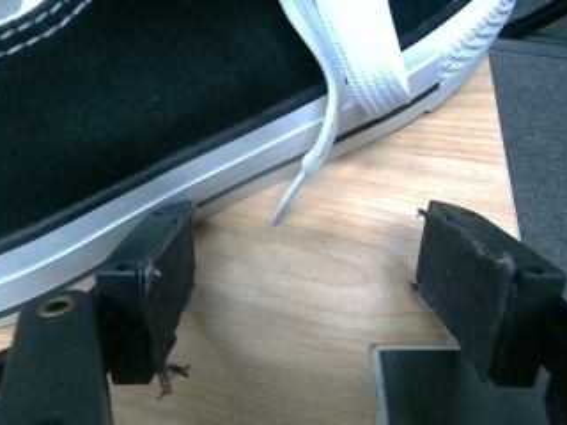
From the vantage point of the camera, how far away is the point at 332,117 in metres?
0.104

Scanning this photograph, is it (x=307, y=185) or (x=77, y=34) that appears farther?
(x=307, y=185)

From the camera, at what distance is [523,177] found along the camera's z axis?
0.892 metres

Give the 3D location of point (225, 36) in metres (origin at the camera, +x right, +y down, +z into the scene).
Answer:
(-0.014, -0.041, 0.090)

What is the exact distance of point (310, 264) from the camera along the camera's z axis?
0.397ft

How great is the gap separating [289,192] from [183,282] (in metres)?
0.048

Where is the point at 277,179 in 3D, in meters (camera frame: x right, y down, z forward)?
(-0.002, -0.011, 0.129)

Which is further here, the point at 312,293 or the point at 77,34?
the point at 312,293

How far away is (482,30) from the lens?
13.2 centimetres

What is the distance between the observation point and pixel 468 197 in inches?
5.23

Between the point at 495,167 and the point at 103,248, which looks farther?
the point at 495,167

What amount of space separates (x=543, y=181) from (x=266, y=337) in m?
0.981

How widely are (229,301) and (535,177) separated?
3.220 ft

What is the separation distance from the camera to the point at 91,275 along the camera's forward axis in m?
0.086

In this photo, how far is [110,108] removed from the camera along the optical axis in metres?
0.082

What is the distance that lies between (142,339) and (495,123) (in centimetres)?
14.3

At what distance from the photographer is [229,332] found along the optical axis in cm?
11.1

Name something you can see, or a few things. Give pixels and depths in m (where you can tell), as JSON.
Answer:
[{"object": "sneaker", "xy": [73, 133], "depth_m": 0.079}, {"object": "white lace", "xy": [355, 80]}]
